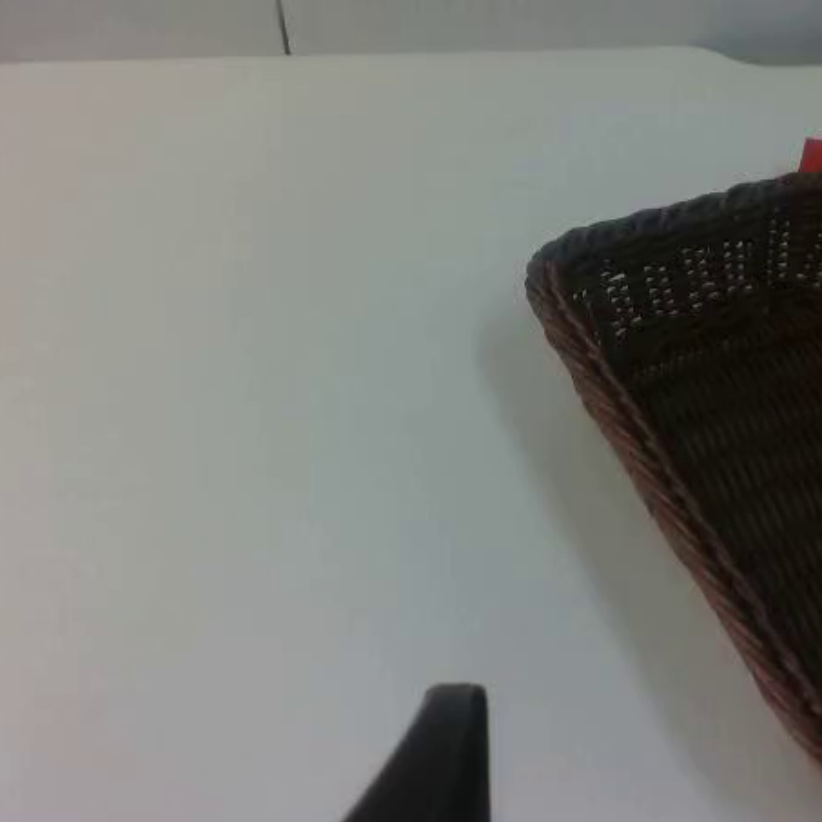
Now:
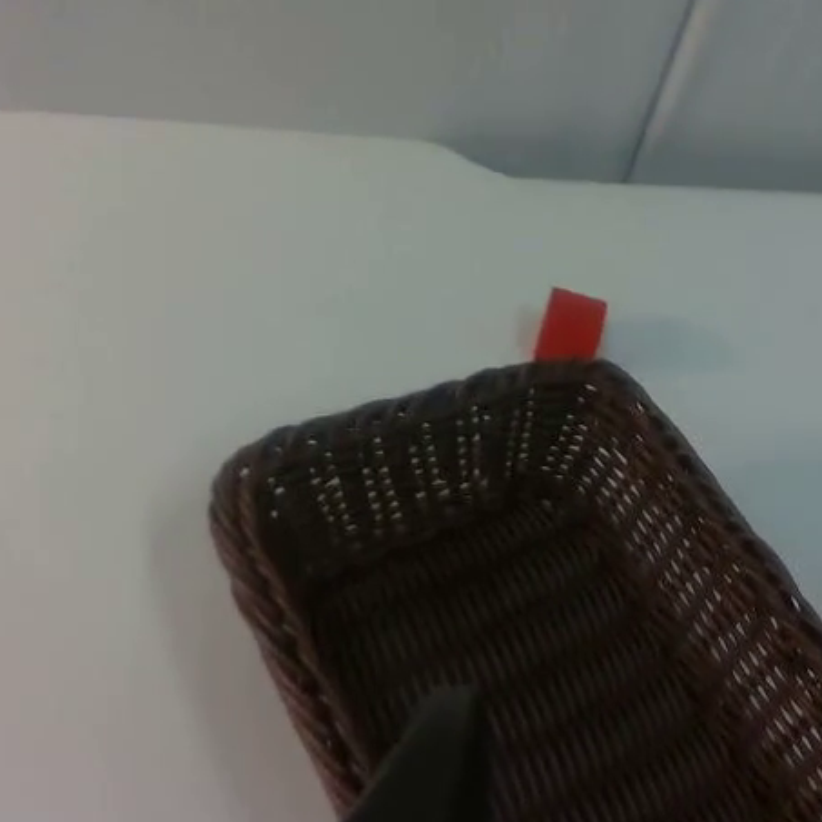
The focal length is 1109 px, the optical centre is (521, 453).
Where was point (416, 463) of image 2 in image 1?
[688, 264]
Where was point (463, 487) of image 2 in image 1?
[730, 290]
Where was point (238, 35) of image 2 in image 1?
out of view
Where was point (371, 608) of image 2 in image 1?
[655, 385]
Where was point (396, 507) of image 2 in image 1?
[672, 304]
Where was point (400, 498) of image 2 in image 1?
[675, 296]
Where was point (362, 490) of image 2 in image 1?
[643, 286]
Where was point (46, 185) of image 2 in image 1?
[380, 103]
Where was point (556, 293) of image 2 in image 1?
[809, 142]
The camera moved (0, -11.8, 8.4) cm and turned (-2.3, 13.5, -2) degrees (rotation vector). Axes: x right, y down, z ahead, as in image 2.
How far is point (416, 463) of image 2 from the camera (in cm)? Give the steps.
In image 1: (688, 264)
Lens distortion: small
Without the rotation = (688, 264) rotated by (2.3, -13.5, 2) degrees = (433, 221)
Parallax in y = 221 - 463 = -242 px
Pixels from centre = 221 - 453 = -232 px
Depth = (focal length * move down - pixels from centre * move ahead) / parallax = (1109 * (-11.8) - (-232) * 8.4) / (-242) = (-13086.2 - (-1948.8)) / (-242) = -11137.4 / (-242) = 46.0 cm
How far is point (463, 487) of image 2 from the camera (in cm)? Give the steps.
In image 1: (730, 290)
Lens distortion: small
Without the rotation = (730, 290) rotated by (2.3, -13.5, 2) degrees = (473, 250)
Parallax in y = 250 - 487 = -237 px
Pixels from centre = 250 - 453 = -203 px
Depth = (focal length * move down - pixels from centre * move ahead) / parallax = (1109 * (-11.8) - (-203) * 8.4) / (-237) = (-13086.2 - (-1705.2)) / (-237) = -11381 / (-237) = 48.0 cm
